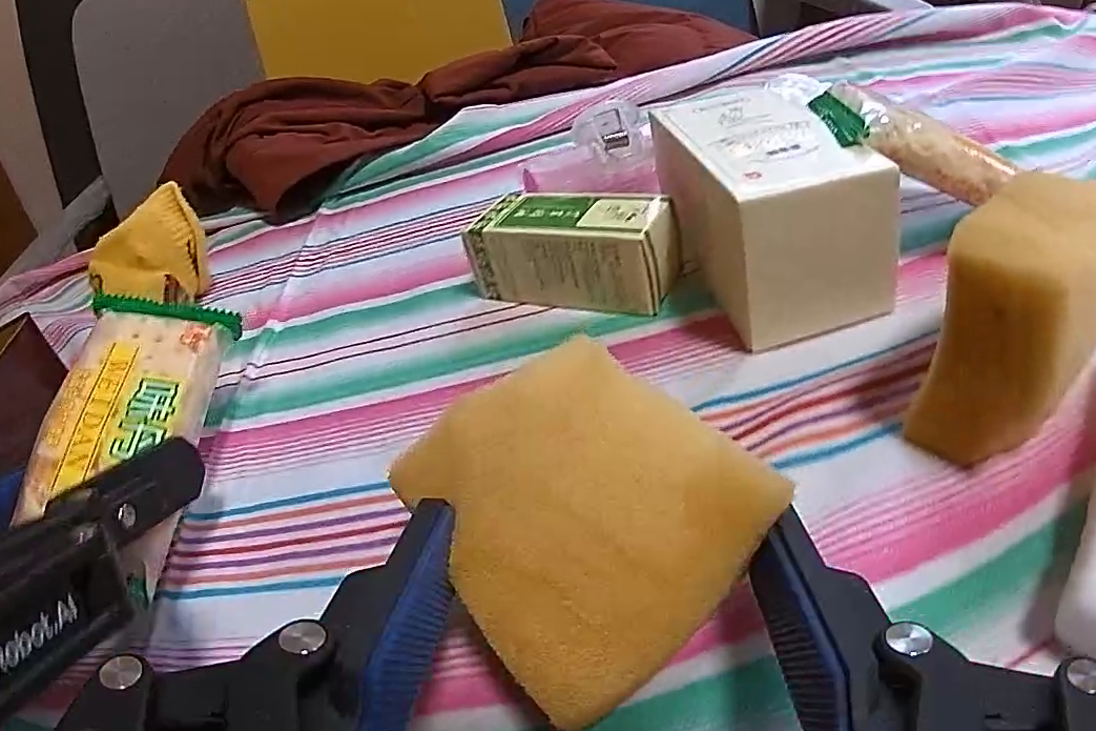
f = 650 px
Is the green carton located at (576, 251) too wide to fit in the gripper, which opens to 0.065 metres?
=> No
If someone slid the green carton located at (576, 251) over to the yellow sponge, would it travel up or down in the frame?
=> Down
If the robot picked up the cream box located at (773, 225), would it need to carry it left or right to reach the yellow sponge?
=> Left
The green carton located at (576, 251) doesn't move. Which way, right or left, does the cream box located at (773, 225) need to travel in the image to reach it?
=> Left
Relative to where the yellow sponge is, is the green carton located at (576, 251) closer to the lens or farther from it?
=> Farther
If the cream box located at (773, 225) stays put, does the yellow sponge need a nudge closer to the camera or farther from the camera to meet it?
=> Farther
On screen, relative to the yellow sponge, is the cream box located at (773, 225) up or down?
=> Up
